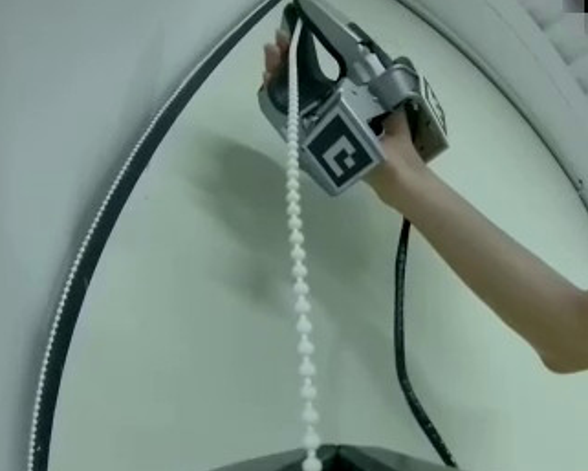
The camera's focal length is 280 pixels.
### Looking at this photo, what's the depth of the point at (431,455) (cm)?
around 21.9 centimeters

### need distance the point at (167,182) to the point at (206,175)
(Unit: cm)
around 3.8 centimeters

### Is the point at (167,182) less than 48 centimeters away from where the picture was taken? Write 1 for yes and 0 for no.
1

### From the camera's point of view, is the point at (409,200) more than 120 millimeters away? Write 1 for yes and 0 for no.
1

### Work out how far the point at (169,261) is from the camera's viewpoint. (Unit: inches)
around 9.2 inches

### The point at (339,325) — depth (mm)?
around 258 millimeters

